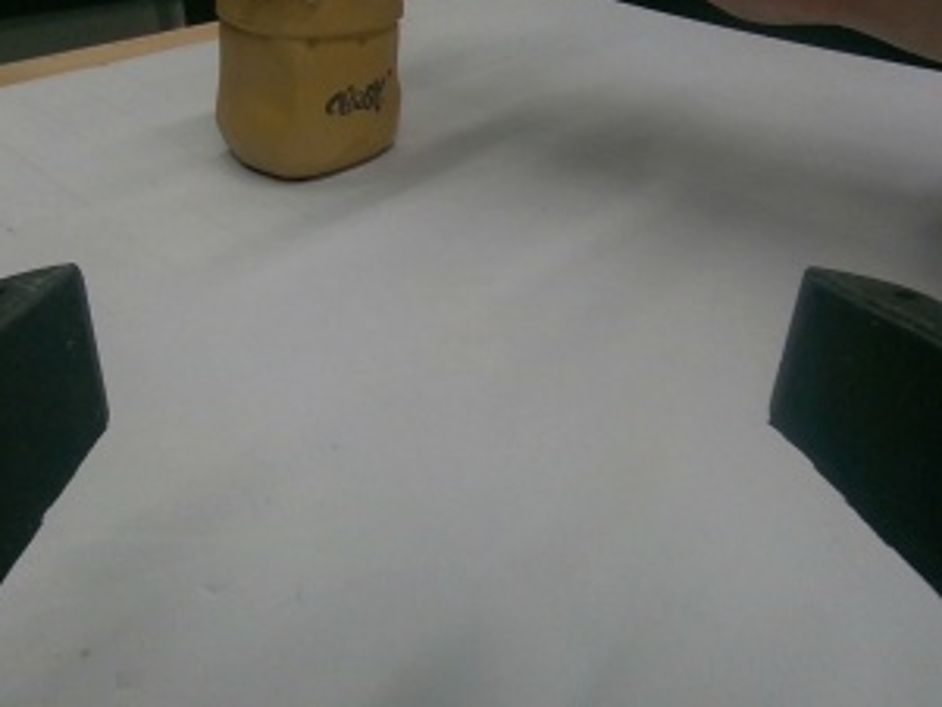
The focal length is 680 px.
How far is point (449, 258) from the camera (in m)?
0.257
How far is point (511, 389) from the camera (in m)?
0.203
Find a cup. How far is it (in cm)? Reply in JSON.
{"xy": [308, 89], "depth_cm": 27.5}
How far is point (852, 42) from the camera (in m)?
0.533
